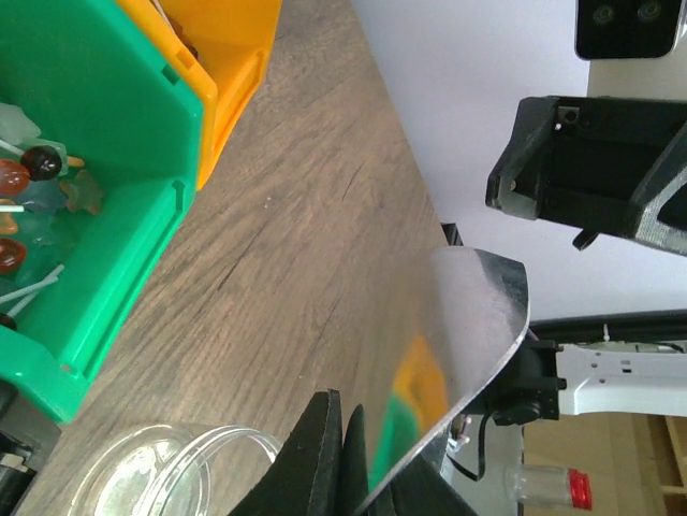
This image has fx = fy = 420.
If I drew a straight line from the spot at pixel (500, 337) to the spot at pixel (616, 453), how long would it be?
A) 201 centimetres
B) 584 centimetres
C) 118 centimetres
D) 343 centimetres
D

camera to the spot at pixel (523, 56) distance pls
A) 543 centimetres
B) 118 centimetres
C) 253 centimetres
D) 55 centimetres
D

Estimate how far from the lens the spot at pixel (616, 453) is.
A) 275 centimetres
B) 65 centimetres
C) 134 centimetres
A

checking depth order, the spot at pixel (287, 412) or the spot at pixel (380, 428) nearer the camera?
A) the spot at pixel (287, 412)
B) the spot at pixel (380, 428)
B

From where the camera is, is the spot at pixel (165, 497) the more distant one compared to the spot at pixel (500, 337)?
A) No
B) Yes
B

Give me the depth of the spot at pixel (494, 298).
A) 15 centimetres
B) 9 centimetres
C) 25 centimetres
B

